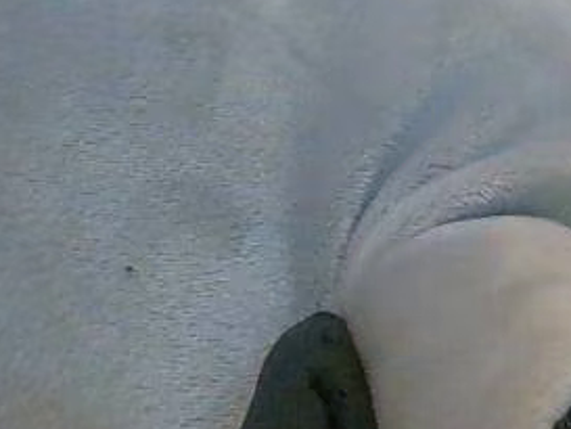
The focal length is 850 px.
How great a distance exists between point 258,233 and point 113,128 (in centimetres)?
2.3

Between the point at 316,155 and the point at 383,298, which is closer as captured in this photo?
the point at 383,298

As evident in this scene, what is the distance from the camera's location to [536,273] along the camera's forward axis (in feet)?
0.27

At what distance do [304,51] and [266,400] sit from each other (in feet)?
0.19

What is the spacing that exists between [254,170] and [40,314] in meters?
0.03

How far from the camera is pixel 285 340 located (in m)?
0.09

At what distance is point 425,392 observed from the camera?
7.2cm

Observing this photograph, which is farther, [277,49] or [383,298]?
[277,49]

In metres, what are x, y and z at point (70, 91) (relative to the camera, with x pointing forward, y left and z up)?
(0.113, 0.028, 0.016)

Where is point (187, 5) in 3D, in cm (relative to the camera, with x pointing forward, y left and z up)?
(12.2, 1.4, 2.9)

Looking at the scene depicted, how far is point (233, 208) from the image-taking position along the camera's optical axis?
11.0 centimetres

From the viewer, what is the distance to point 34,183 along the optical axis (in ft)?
0.35

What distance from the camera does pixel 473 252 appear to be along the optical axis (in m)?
0.09

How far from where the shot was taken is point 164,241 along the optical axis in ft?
0.35

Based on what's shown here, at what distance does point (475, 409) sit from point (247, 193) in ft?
0.17

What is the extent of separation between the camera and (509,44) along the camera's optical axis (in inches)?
5.15

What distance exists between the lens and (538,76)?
0.422 feet

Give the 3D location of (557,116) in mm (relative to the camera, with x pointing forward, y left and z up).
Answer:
(125, -40, 14)

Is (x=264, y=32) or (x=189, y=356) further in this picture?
(x=264, y=32)

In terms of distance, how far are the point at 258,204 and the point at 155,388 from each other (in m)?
0.03
